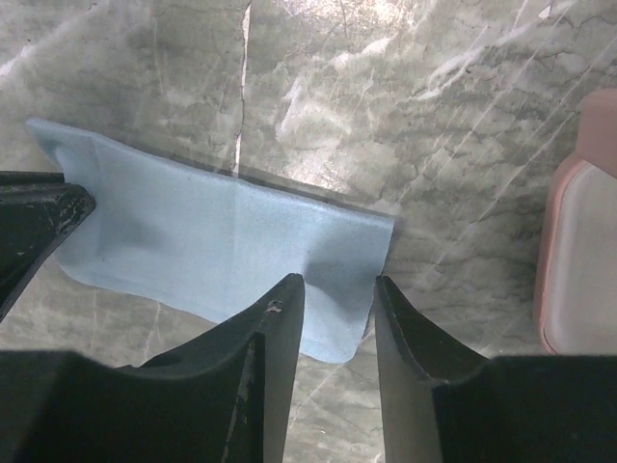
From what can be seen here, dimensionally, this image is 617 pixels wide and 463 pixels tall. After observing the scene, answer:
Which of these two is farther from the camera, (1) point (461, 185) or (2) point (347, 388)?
(2) point (347, 388)

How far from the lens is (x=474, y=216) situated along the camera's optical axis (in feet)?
0.43

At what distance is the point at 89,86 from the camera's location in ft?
0.52

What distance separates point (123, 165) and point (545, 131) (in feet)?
0.48

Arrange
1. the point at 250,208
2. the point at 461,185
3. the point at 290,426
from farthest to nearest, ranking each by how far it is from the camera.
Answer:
the point at 290,426
the point at 250,208
the point at 461,185

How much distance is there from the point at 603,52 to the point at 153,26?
0.14 meters

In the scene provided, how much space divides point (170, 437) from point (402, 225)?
4.08 inches

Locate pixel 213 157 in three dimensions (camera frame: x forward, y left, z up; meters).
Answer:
(0.154, 0.033, 0.026)

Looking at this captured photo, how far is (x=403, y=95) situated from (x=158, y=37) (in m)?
0.08

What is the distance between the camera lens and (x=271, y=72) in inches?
5.29

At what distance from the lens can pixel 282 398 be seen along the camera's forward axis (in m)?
0.11

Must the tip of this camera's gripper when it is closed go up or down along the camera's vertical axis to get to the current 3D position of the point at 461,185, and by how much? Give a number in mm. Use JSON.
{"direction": "up", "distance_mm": 32}

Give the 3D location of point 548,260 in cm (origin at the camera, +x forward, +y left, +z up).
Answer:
(12.6, -7.7, -0.9)

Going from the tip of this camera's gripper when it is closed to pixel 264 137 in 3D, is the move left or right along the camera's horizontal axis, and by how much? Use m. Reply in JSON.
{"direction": "left", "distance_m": 0.025}

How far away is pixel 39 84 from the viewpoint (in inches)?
6.53

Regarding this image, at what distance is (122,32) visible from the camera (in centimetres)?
14.6

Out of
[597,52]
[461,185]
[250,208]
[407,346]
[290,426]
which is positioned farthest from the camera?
[290,426]

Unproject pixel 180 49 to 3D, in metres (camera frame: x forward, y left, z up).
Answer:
(0.142, 0.041, 0.060)

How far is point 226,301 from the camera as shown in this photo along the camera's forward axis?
176 millimetres

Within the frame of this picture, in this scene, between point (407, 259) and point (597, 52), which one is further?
point (407, 259)

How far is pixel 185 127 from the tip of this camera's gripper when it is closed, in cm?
7.6

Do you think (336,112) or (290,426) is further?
(290,426)

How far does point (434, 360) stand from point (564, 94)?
86 millimetres

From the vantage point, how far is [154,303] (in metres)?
0.19

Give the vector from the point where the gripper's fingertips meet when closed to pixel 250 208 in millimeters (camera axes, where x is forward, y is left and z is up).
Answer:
(3, 31, 26)

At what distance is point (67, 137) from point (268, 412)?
13.6 cm

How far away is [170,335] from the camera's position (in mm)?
197
